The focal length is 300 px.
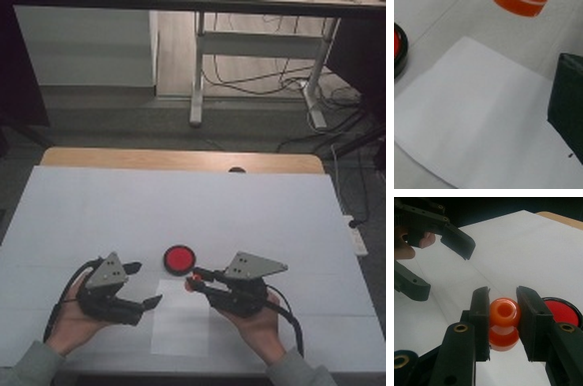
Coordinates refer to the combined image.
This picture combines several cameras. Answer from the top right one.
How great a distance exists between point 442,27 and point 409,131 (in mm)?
102

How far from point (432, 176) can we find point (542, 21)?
0.173 m

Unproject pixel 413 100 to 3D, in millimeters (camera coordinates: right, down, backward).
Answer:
(-51, 4, -198)

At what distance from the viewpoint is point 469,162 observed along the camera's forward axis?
0.591ft

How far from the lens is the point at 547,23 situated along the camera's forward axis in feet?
0.903

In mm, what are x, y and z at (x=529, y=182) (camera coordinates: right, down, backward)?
(23, 52, -181)

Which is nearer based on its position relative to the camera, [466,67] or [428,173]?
[428,173]

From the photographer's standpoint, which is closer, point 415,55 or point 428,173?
point 428,173

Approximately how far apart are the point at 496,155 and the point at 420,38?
11.3 cm

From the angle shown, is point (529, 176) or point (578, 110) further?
point (529, 176)

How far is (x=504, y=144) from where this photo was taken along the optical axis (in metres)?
0.193

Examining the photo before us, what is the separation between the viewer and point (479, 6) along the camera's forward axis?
0.896 ft

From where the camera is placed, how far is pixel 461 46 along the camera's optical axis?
0.237m

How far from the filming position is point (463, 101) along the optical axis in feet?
0.678

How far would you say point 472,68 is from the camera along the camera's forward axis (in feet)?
0.742

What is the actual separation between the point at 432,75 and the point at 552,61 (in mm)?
96

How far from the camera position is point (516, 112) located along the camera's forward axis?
211mm
